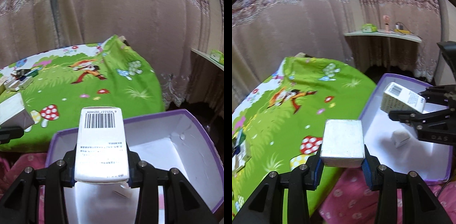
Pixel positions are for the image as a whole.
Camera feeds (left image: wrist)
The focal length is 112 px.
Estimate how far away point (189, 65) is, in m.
0.645
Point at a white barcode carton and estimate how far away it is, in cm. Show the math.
Position in the image: (101, 143)
Endpoints: (76, 145), (126, 145)
Apparent size = 126 − 76 = 50 px
Real size ≈ 4.0 cm
Distance from the camera = focal length × real size ÷ apparent size = 112 × 4.0 ÷ 50 = 9.0 cm
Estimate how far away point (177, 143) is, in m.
0.259
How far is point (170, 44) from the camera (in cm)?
54.1
